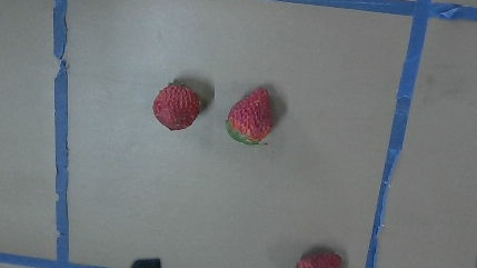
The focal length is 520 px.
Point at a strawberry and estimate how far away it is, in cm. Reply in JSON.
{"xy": [249, 122], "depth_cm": 34.0}
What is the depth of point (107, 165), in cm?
38.6
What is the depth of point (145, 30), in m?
0.35
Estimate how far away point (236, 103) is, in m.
0.35
